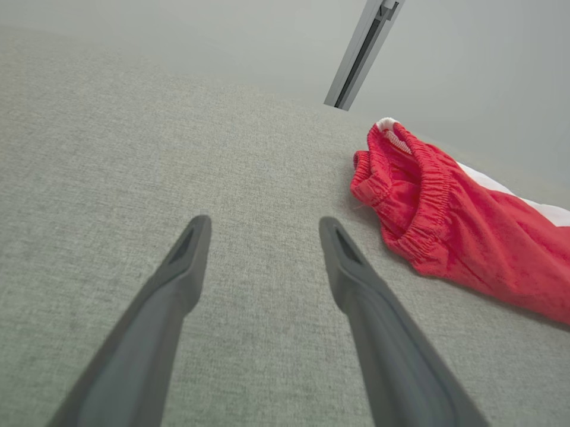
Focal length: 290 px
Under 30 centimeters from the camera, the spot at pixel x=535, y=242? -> yes
